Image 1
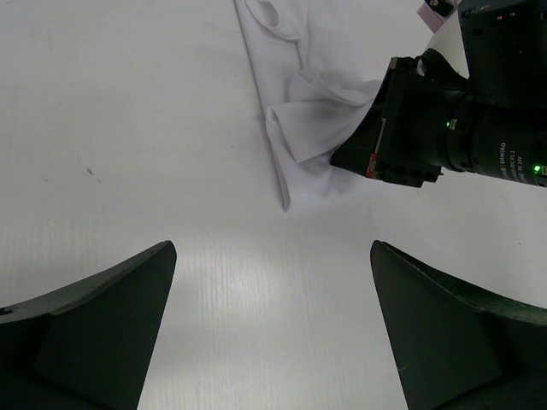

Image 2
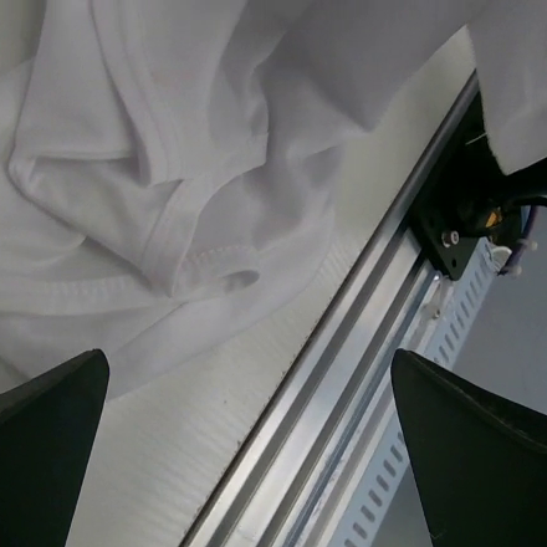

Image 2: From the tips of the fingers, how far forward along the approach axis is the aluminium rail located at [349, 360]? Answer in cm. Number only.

8.5

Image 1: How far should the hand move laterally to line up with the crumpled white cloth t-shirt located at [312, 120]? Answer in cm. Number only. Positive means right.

+5.2

